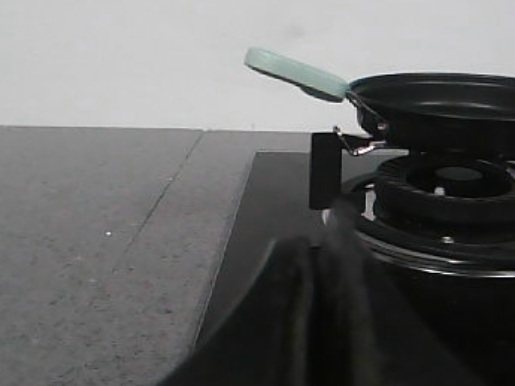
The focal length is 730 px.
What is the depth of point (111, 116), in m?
0.750
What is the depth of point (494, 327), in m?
0.355
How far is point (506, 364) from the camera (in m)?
0.324
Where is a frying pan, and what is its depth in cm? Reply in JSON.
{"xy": [469, 119], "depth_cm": 39.0}
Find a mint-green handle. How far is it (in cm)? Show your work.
Location: (317, 82)
Edge pixels: (246, 54), (346, 94)
Apparent size = √((346 − 246)² + (94 − 54)²) = 108 px
True size ≈ 6.0 cm
Depth = focal length × true size ÷ apparent size = 730 × 6.0 ÷ 108 = 40.6 cm
